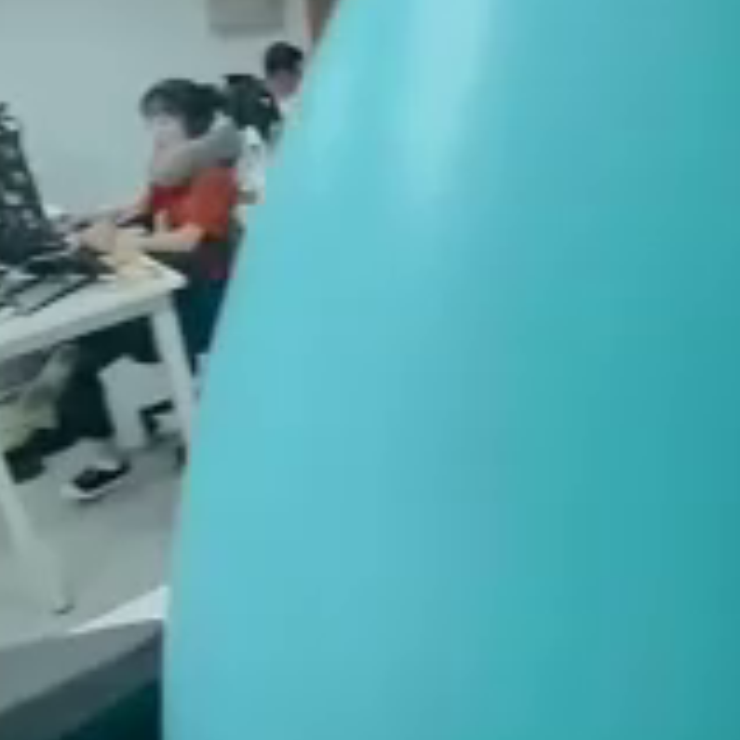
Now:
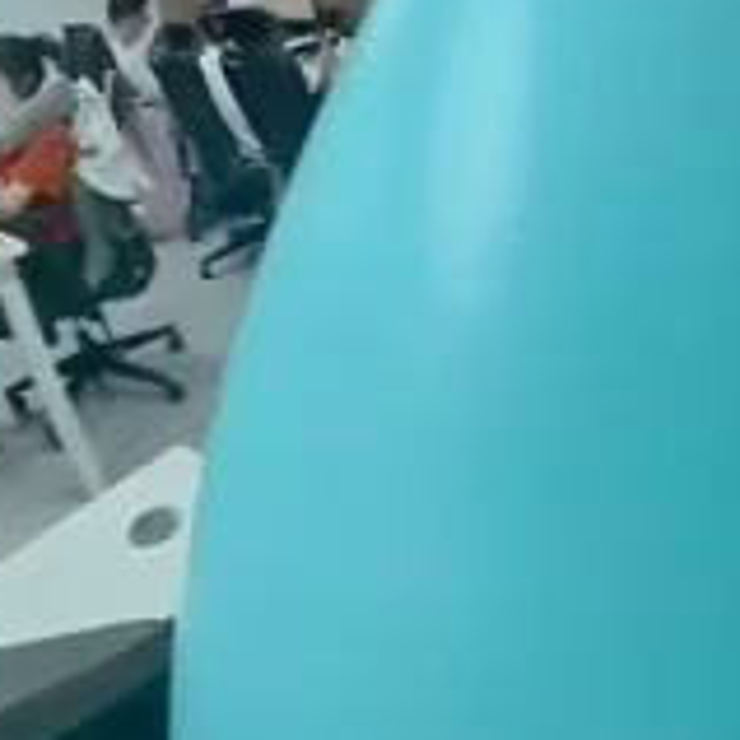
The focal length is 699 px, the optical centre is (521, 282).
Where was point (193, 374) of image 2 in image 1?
hidden
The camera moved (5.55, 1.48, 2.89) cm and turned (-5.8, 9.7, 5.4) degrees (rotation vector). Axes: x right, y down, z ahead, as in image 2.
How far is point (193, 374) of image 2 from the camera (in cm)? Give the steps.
In image 1: hidden, so can't triangulate
Depth ≈ 249.2 cm
